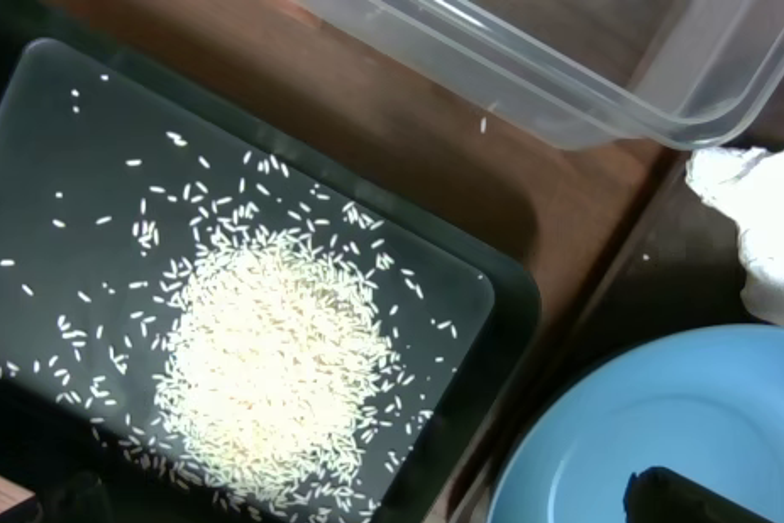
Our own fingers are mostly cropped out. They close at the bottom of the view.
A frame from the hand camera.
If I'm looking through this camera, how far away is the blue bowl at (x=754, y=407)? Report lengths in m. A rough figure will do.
0.26
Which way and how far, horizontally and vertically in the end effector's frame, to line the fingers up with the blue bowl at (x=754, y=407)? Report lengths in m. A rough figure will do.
right by 0.18, down by 0.08
